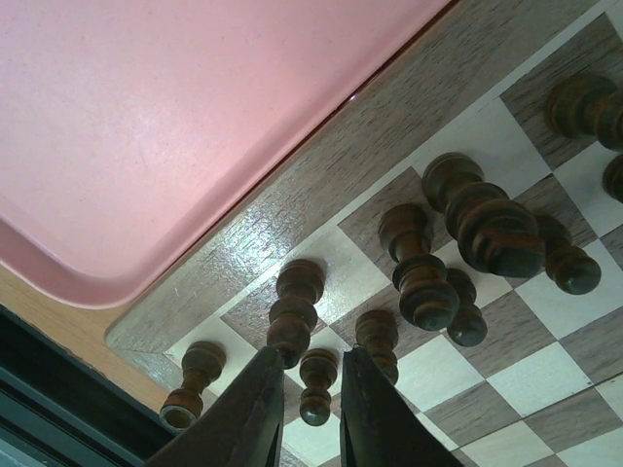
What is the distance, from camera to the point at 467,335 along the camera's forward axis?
0.111m

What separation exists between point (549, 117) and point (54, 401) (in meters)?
0.278

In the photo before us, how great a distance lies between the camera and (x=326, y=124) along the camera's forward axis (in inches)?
4.73

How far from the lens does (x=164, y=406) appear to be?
0.428 ft

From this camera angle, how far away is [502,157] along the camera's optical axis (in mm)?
115

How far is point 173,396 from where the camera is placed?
133 millimetres

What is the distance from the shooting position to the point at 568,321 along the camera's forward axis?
0.451 feet

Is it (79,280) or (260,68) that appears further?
(79,280)

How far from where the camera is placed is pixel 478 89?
108mm

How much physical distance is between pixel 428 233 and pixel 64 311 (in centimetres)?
17.7

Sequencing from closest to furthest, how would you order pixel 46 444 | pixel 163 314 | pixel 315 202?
pixel 315 202
pixel 163 314
pixel 46 444

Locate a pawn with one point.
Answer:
(313, 394)

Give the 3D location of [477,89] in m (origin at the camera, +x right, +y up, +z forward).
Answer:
(0.047, 0.041, 0.108)

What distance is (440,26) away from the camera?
103 millimetres

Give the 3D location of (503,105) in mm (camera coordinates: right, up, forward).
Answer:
(55, 37, 109)

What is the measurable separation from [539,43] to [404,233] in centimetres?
6.3

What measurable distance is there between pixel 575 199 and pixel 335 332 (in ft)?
0.307

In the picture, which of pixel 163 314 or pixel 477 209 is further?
pixel 163 314
